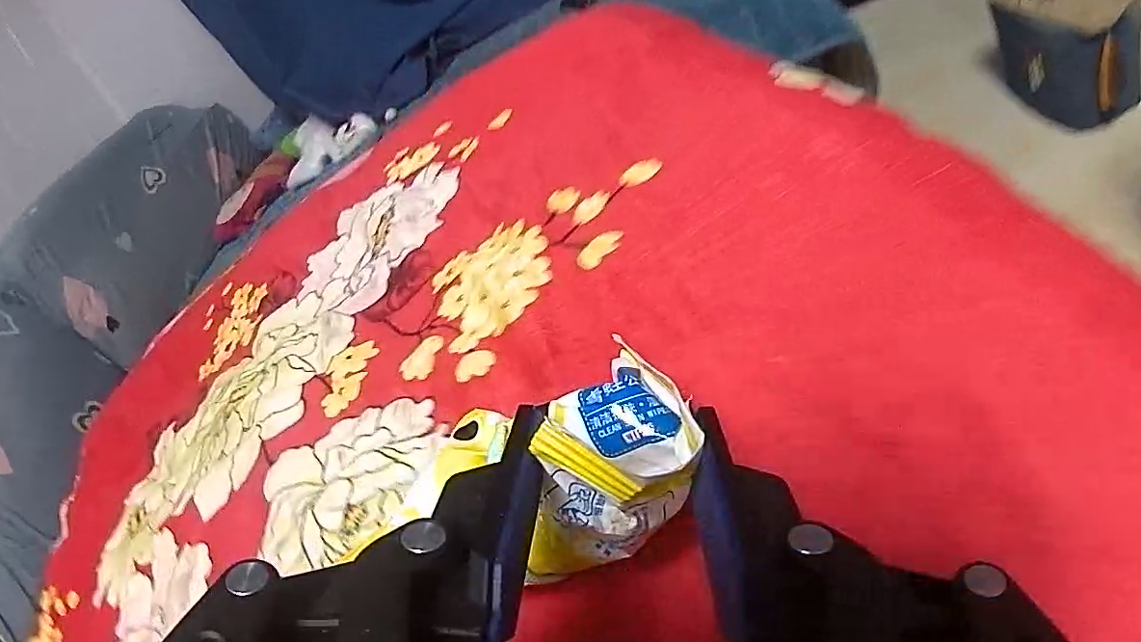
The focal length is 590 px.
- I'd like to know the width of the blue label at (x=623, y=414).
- About 1.6 cm
